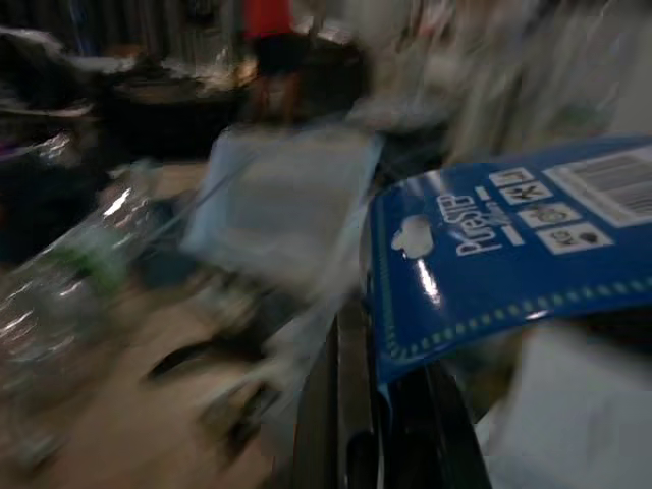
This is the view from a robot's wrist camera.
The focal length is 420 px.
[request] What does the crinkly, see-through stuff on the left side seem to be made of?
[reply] It seems to be made of clear plastic.
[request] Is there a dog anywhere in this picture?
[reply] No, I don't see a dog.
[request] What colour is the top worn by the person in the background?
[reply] The person's top is red.
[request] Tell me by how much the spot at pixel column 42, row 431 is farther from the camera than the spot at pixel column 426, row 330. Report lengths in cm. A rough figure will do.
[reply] 16
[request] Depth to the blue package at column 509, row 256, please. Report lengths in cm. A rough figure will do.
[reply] 7
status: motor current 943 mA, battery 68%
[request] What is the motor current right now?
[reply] The motor current is 943 mA.
